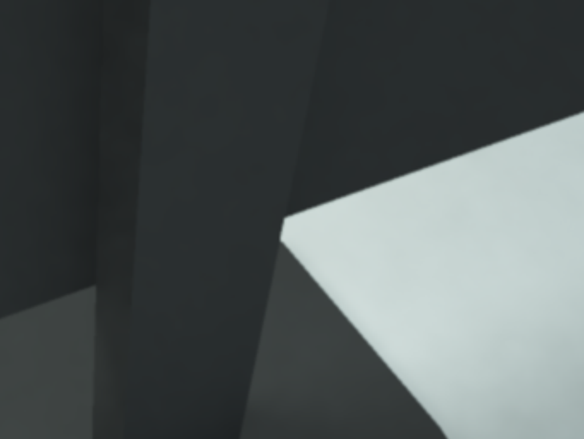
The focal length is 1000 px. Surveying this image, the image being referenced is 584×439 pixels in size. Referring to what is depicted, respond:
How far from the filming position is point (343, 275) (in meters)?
0.509

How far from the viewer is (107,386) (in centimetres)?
36.1

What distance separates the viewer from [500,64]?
390mm

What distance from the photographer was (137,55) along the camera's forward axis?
0.251m

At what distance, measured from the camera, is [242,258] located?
330mm

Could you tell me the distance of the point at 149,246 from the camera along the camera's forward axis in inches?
11.72
